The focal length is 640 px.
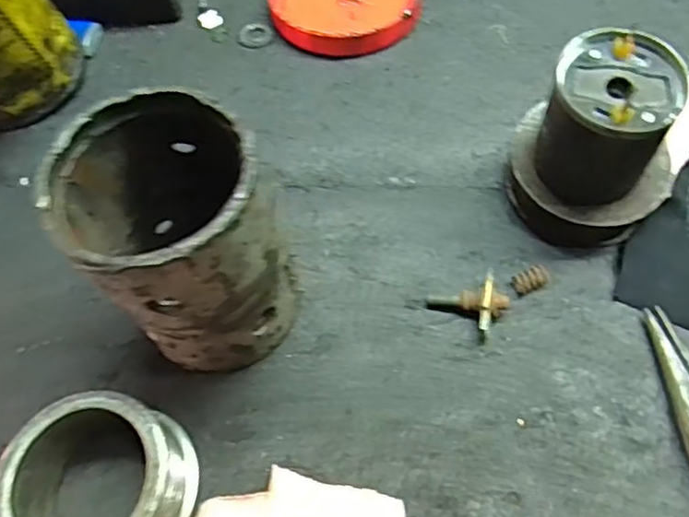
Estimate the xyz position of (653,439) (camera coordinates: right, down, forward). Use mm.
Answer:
(120, 70, 248)

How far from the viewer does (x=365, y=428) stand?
0.267 metres

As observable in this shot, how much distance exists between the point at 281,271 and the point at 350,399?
63mm

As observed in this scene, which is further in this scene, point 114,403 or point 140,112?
point 114,403

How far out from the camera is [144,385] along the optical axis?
0.285 metres

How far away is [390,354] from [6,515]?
151 mm

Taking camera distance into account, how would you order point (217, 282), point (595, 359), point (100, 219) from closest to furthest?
point (217, 282), point (100, 219), point (595, 359)

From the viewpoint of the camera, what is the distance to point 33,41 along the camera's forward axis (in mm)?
322

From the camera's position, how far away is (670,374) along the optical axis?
251 mm

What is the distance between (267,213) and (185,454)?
0.110 m

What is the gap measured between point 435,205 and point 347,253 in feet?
0.166

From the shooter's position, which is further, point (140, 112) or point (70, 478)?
point (70, 478)

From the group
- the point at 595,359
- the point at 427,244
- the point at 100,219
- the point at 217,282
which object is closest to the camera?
the point at 217,282

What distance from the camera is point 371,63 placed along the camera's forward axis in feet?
1.193

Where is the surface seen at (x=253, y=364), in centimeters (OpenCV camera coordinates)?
(-3.8, 4.5, 28.1)

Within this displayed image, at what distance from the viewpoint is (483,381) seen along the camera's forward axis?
27.0cm

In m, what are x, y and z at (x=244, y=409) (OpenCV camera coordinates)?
(-0.041, 0.062, 0.275)

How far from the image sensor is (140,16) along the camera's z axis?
38.3cm

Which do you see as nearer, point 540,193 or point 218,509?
point 218,509

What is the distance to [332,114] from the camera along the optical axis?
13.67 inches

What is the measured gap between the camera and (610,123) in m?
0.235

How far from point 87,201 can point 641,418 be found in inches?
8.82

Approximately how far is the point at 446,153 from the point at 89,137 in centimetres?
17.7
